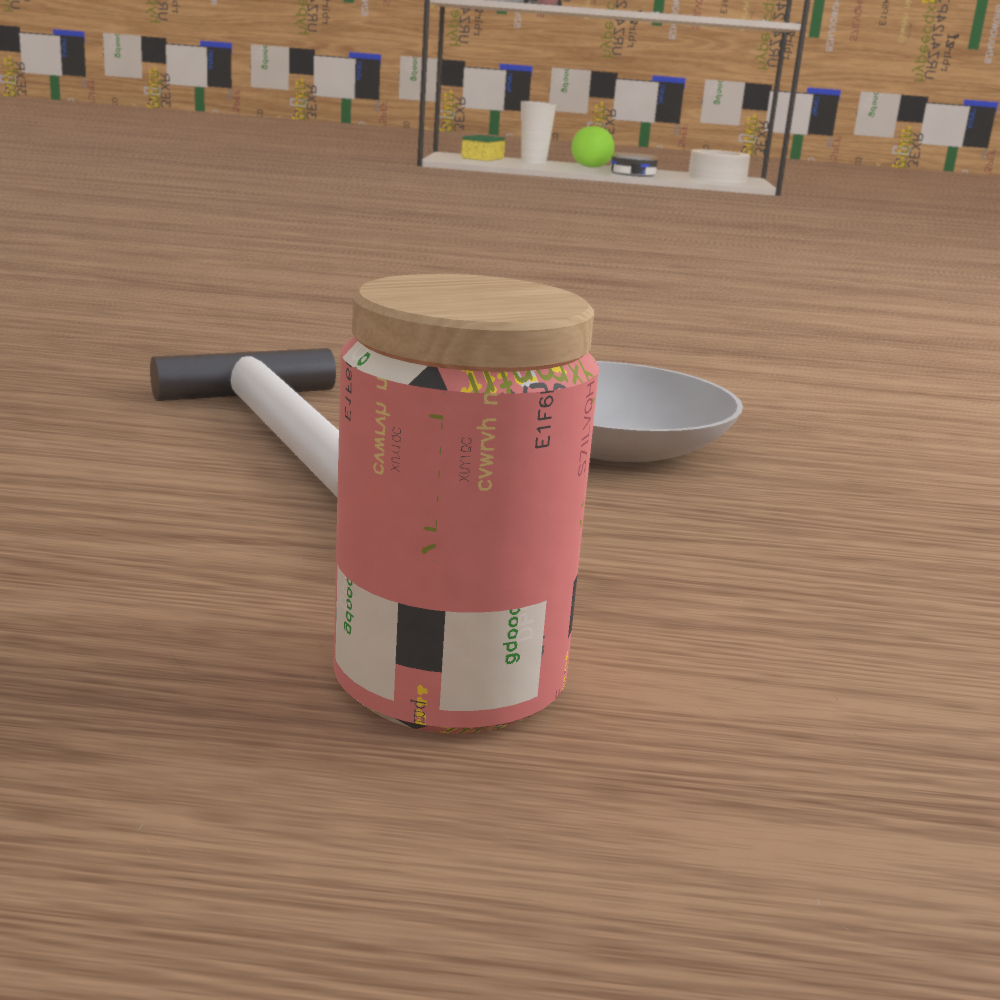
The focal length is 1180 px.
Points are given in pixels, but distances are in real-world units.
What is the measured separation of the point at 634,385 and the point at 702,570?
0.236 metres

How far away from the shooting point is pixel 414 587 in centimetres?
36.8

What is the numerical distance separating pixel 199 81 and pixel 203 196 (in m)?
1.661

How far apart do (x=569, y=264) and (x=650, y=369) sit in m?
0.555

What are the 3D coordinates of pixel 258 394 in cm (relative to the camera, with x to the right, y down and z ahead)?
(-13.8, -6.0, 67.1)

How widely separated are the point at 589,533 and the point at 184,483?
0.666 feet

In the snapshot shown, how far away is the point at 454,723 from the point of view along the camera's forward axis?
384 mm

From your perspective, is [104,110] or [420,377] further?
[104,110]

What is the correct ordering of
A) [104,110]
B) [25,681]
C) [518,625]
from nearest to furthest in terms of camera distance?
[518,625] < [25,681] < [104,110]

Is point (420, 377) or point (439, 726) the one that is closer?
point (420, 377)

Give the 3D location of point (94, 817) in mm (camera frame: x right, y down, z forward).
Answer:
(-116, 91, 338)

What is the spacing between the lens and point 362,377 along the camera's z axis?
0.357 metres

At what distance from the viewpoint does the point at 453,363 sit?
344 mm

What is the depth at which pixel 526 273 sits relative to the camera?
1.202 meters

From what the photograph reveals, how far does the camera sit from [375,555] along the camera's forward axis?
372mm

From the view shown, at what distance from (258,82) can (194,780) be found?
2953 millimetres

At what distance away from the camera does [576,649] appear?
454mm

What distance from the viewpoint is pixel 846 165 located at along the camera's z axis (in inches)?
114.56

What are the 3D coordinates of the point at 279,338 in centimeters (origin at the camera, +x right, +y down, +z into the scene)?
(-16.4, -12.0, 87.6)

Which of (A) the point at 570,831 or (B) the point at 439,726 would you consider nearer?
(A) the point at 570,831

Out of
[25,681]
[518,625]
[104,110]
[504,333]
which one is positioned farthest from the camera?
[104,110]

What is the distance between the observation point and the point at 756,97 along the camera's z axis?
9.644 ft

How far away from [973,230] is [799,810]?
66.00 inches
